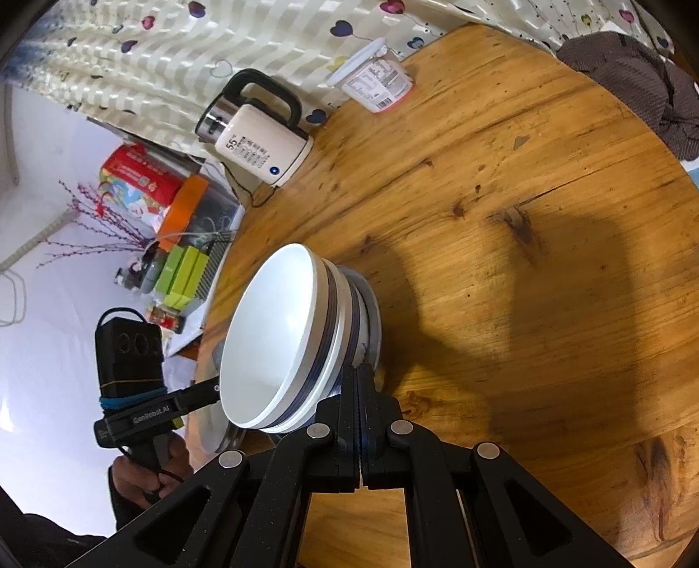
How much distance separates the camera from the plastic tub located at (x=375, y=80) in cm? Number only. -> 30.6
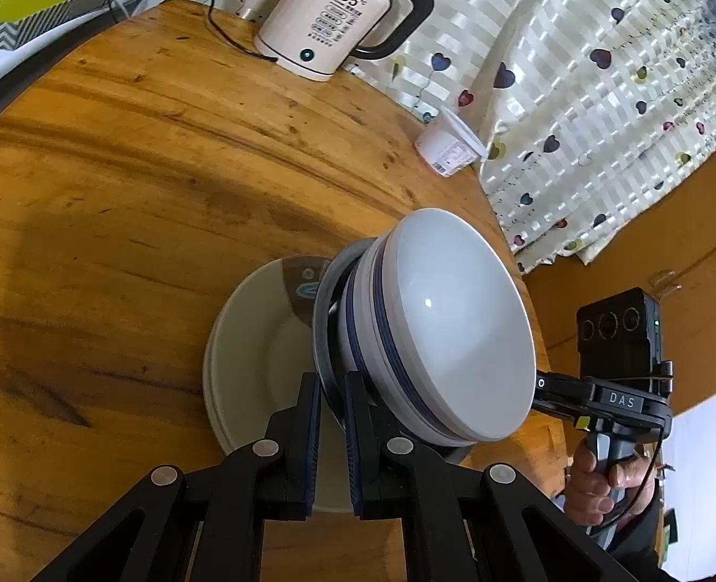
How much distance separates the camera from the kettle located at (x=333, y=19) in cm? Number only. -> 34.1
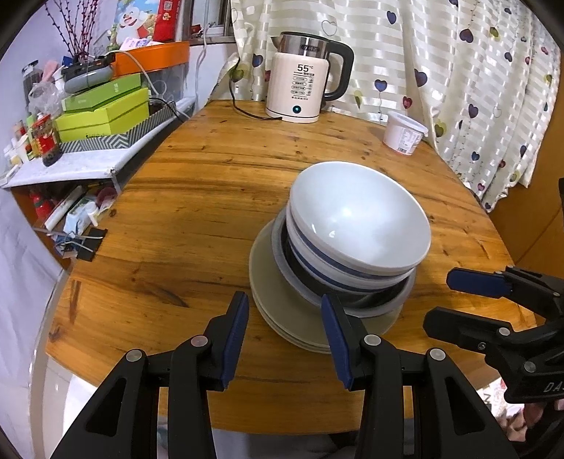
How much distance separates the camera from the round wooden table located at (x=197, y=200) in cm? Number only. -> 28.3
